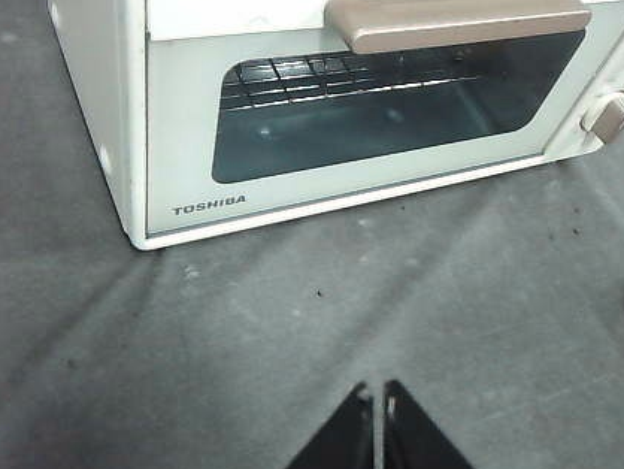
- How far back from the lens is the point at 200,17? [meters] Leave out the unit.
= 0.273
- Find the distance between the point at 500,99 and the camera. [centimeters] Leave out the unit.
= 47.2
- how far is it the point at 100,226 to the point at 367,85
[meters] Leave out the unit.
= 0.205
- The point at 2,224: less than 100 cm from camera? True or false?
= True.
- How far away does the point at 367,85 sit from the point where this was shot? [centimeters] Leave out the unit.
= 48.6
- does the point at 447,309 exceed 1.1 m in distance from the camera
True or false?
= False.
